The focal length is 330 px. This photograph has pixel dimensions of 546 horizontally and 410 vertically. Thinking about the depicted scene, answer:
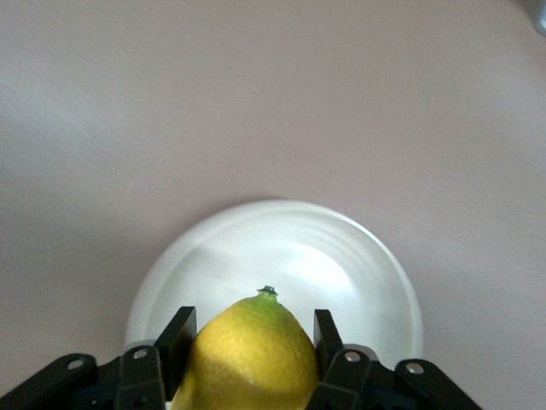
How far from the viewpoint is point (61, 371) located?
10.1 cm

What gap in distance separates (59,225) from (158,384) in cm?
17.4

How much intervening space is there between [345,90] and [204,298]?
0.597 ft

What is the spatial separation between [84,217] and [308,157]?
6.30 inches

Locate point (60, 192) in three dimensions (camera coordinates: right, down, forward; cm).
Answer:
(-14.2, -1.1, 21.7)

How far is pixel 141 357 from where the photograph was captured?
110mm

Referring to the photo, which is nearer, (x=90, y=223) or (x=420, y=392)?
(x=420, y=392)

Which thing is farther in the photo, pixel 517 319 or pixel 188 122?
pixel 517 319

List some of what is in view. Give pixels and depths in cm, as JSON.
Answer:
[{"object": "lemon", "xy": [252, 354], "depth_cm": 11.8}]

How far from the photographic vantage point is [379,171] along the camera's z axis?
9.99 inches

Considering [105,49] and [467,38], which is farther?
[467,38]

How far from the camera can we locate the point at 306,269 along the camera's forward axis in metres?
0.237

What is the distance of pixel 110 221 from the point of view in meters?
0.223

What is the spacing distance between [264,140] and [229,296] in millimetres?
113

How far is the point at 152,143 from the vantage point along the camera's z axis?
0.741 ft

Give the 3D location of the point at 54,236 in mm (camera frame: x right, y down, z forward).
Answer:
(-147, 18, 218)

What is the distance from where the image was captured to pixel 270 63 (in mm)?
237

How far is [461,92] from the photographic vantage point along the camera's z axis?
0.263 m
